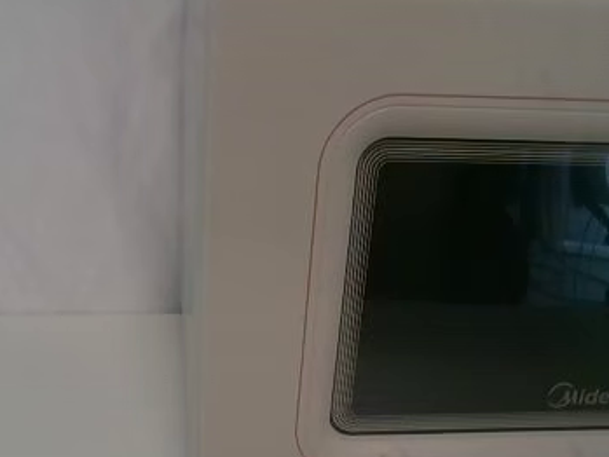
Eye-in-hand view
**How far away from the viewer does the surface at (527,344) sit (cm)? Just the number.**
29.3

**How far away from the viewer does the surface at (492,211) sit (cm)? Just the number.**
26.9

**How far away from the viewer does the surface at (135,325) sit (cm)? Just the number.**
53.2

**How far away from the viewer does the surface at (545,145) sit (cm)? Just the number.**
26.0

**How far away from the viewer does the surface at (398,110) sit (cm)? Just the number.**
24.4

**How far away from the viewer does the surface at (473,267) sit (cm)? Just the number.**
27.7

